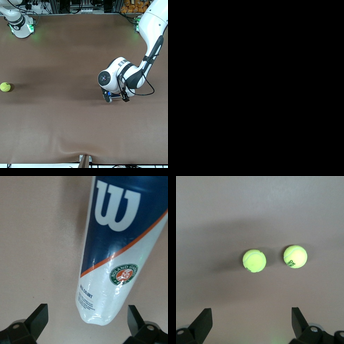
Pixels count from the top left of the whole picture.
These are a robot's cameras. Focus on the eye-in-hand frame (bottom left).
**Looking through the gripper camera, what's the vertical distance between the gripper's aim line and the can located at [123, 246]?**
Up: 7.9 cm.

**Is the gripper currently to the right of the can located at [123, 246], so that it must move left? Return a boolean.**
False

